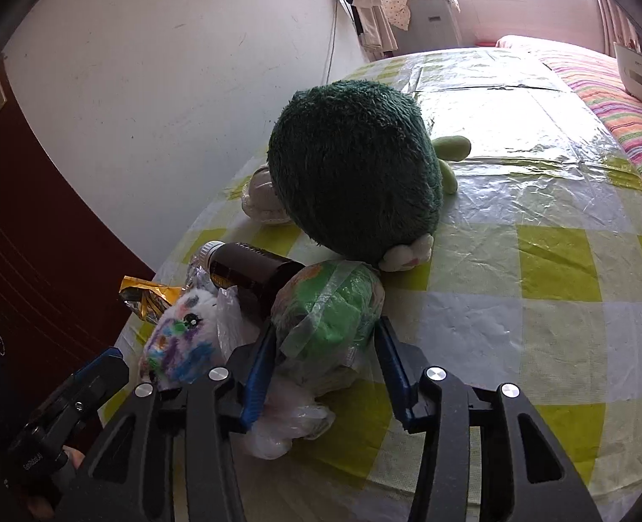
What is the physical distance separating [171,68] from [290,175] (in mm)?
617

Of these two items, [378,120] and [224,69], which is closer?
[378,120]

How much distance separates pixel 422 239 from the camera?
12.2 cm

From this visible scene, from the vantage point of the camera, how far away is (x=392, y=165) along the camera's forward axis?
0.324 feet

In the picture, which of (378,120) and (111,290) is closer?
(378,120)

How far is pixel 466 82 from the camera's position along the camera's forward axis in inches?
12.53

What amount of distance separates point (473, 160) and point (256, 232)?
22.0cm

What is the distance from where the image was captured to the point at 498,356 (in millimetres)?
97

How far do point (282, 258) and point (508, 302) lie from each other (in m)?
0.131

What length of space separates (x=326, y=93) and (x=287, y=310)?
0.317 ft

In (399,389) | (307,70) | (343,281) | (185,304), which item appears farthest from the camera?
(307,70)

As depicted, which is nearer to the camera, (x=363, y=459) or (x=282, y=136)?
(x=363, y=459)

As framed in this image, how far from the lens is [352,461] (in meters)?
0.096

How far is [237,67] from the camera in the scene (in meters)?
0.562

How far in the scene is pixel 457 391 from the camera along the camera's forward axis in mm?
65

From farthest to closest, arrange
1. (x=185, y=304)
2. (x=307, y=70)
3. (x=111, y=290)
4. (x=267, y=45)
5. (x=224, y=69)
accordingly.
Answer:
(x=307, y=70) → (x=267, y=45) → (x=224, y=69) → (x=111, y=290) → (x=185, y=304)

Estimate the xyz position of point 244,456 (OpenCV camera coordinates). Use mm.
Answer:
(-45, 114, 115)

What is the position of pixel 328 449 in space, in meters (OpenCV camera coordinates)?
(0.003, 0.093, 0.104)

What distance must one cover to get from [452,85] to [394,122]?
1.261 ft

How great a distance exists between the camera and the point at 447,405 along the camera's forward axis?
60mm

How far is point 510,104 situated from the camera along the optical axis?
0.227m

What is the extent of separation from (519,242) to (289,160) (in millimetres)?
143

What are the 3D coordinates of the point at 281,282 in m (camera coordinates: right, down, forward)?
(-0.022, 0.012, 0.141)
